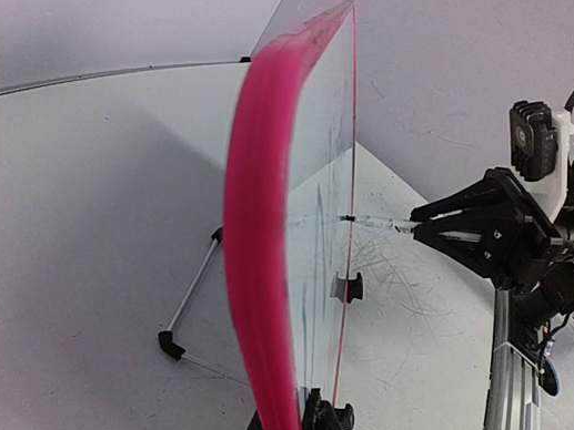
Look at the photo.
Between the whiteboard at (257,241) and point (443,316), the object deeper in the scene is point (443,316).
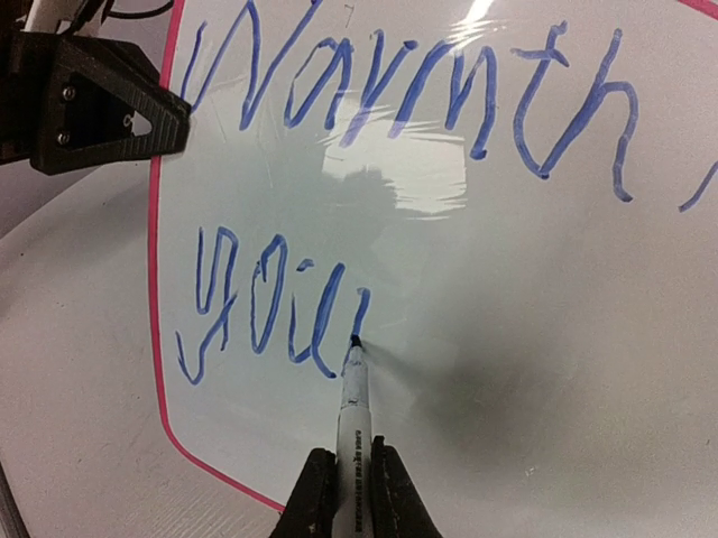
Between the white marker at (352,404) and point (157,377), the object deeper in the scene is point (157,377).
